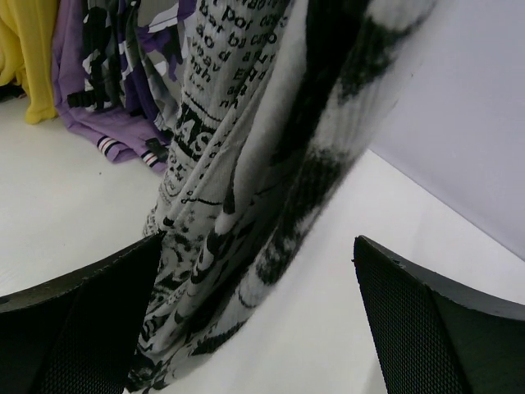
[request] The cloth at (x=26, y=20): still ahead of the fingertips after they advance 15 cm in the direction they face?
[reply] yes
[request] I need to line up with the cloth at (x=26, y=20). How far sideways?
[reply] From here, 211 mm to the left.
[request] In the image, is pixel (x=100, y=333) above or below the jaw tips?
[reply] In the image, pixel (x=100, y=333) is below the jaw tips.
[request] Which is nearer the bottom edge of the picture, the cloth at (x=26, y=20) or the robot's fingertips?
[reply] The robot's fingertips are nearer the bottom of the picture than the cloth at (x=26, y=20).
